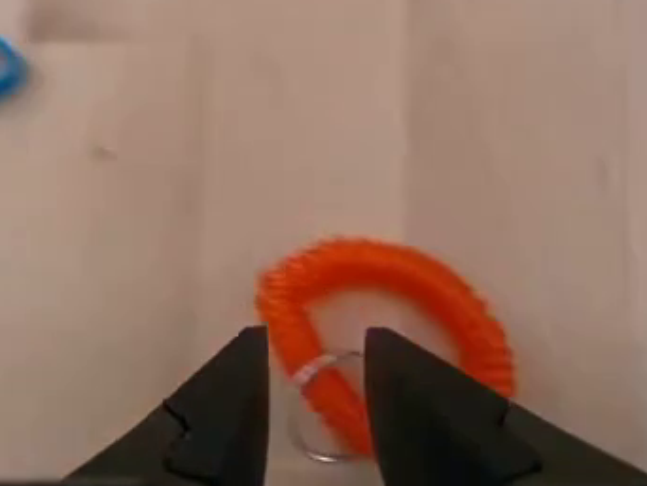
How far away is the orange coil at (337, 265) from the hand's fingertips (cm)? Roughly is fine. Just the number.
3
